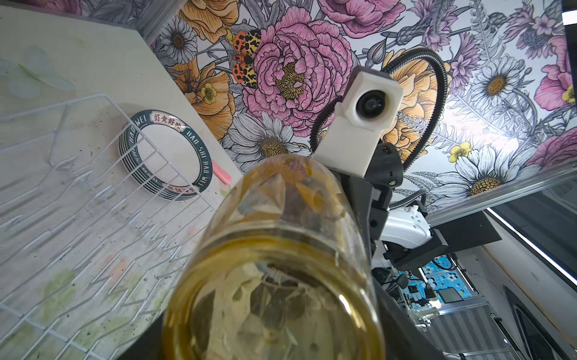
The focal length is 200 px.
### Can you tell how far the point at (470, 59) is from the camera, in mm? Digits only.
550

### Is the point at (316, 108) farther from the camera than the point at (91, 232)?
yes

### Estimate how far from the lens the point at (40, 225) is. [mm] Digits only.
267

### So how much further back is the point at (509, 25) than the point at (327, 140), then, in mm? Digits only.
340

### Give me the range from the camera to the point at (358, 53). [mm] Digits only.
587

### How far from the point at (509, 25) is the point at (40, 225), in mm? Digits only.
1012

